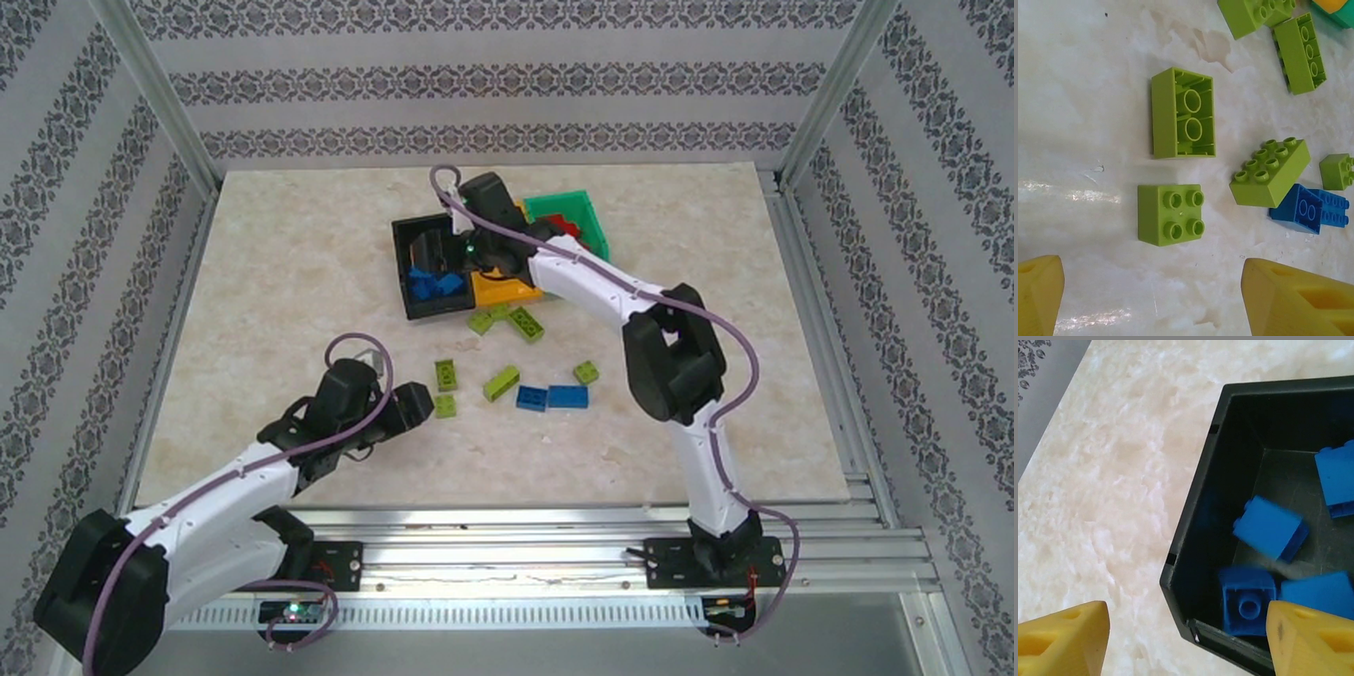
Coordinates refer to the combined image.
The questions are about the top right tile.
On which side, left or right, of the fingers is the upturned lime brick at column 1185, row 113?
Right
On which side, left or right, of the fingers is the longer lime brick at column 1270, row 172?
Right
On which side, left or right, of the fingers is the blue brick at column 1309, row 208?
Right
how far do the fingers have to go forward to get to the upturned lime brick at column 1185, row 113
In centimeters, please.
~8.7 cm
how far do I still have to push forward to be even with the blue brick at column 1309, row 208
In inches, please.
~5.2 in
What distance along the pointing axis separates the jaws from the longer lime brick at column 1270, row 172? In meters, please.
~0.103 m
